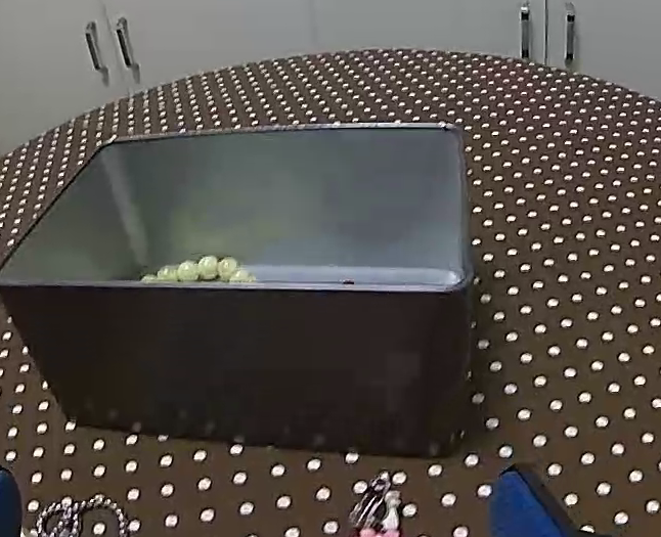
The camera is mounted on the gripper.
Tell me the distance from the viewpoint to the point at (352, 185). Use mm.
237 millimetres
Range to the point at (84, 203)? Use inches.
8.9 inches
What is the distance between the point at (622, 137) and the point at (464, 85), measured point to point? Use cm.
11.8 centimetres
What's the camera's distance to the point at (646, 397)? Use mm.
196 millimetres
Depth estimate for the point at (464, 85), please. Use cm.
41.2 centimetres
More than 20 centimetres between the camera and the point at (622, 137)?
yes
